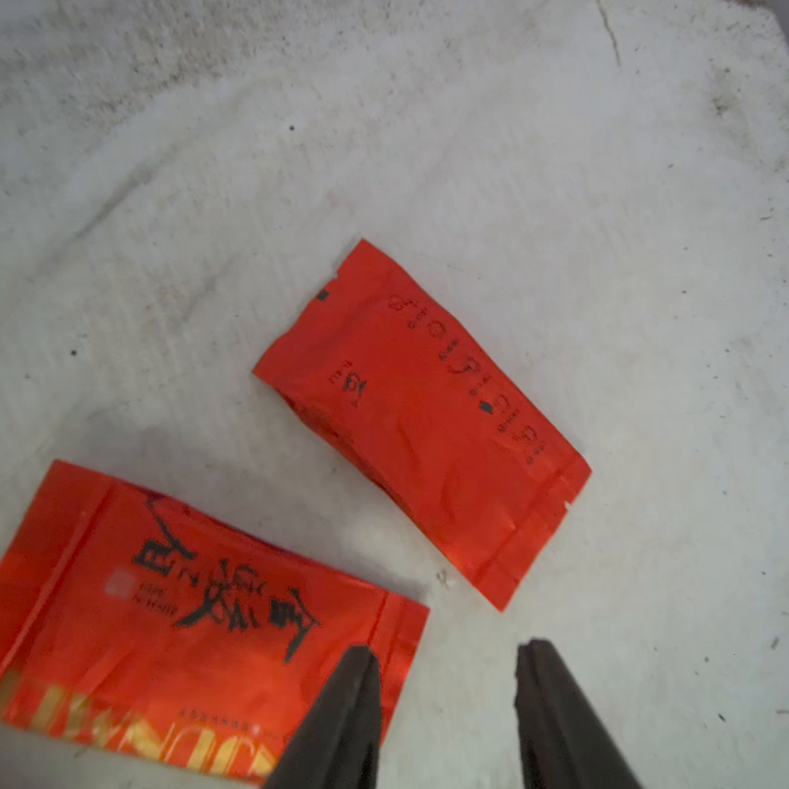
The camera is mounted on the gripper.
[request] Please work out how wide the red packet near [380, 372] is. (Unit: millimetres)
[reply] 51 mm
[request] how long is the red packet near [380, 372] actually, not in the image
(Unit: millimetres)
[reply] 104 mm
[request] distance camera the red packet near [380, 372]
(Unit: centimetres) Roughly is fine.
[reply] 14 cm
